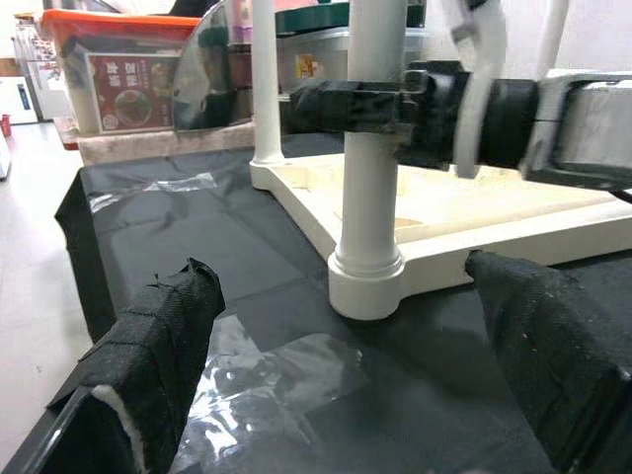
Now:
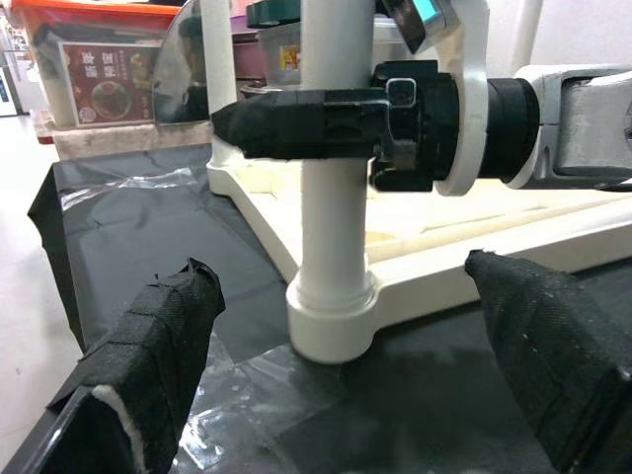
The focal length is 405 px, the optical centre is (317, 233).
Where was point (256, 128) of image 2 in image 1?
moved
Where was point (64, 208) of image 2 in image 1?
[94, 211]
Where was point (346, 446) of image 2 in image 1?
[366, 426]
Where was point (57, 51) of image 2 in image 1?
[83, 62]
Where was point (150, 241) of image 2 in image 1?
[177, 241]
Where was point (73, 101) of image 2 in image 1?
[97, 109]
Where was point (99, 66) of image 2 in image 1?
[122, 76]
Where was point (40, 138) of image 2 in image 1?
[66, 145]
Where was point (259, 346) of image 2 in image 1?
[283, 336]
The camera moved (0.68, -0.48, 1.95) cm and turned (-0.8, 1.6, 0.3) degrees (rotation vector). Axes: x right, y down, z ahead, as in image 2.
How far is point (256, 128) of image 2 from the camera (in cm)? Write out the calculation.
Same point in image 1: it moved, so can't triangulate
Estimated depth ≈ 16.7 cm
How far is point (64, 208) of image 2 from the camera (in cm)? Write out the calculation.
Same point in image 1: (94, 211)
Lens distortion: small
Corrected for the turn = (94, 211) rotated by (0.8, -1.6, -0.3) degrees = (79, 206)
Disparity in x = 79 - 64 = 15 px
Pixels from centre = 79 - 317 = -238 px
Depth = (focal length · move right - pixels from centre · move ahead) / disparity = (405 · 0.68 - (-238) · 1.95) / 15 = (275.4 - (-464.1)) / 15 = 739.5 / 15 = 49.3 cm
